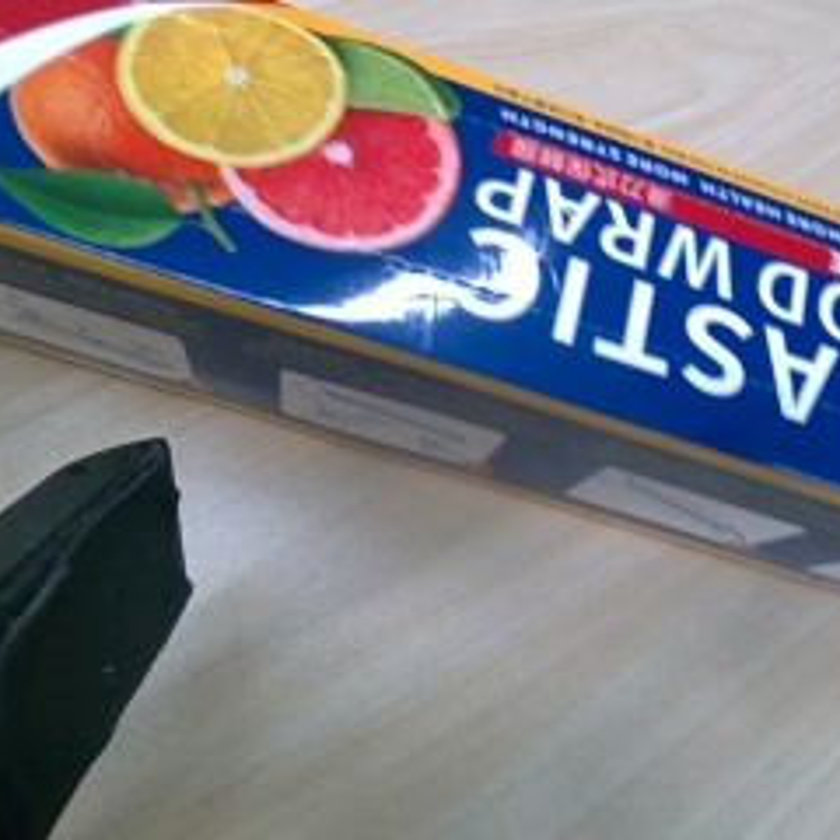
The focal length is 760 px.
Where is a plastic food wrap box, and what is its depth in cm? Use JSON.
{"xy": [617, 330], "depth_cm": 11.1}
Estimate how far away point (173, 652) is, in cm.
13.1
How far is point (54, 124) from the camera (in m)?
0.102
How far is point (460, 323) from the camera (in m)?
0.106
